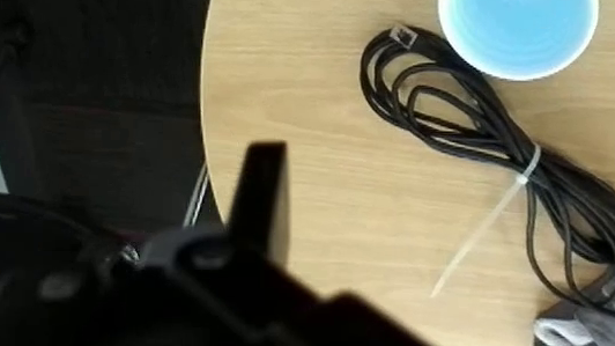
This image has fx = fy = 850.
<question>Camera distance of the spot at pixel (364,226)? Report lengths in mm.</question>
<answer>787</answer>
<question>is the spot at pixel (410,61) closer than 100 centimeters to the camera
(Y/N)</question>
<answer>Y.</answer>
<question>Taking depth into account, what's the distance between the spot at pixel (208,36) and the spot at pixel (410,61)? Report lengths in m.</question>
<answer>0.179</answer>
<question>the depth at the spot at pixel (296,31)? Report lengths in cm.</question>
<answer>69.6</answer>
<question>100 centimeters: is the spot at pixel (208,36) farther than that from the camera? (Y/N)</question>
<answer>N.</answer>
